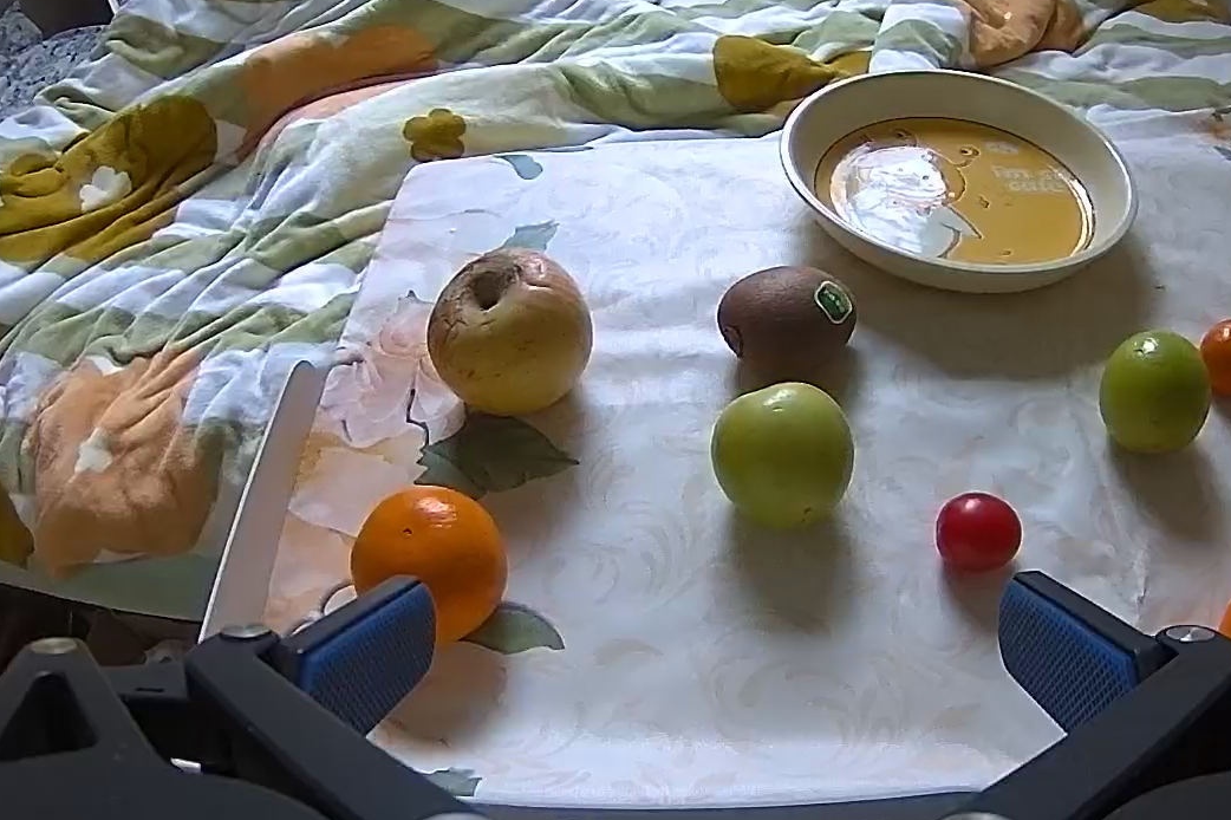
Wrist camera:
[request] Down or up: in the picture, where is the cream bowl located at (844, 109) compared with the kiwi?
[reply] up
[request] Would the robot find the kiwi narrow enough for its fingers, which open to 1 inch? (Y/N)
[reply] N.
